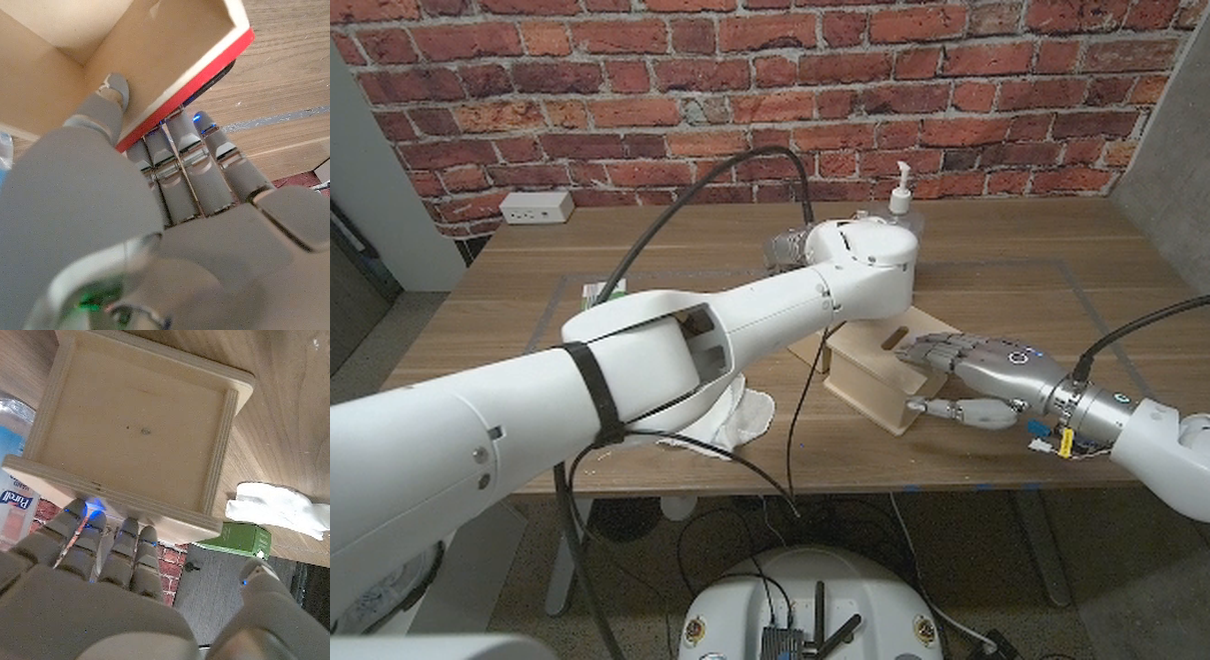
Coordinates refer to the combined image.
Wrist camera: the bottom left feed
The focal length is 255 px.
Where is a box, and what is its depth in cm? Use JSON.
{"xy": [139, 420], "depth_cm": 15.3}
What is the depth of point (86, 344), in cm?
15.6
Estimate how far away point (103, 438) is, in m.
0.149
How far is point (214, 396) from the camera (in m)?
0.161
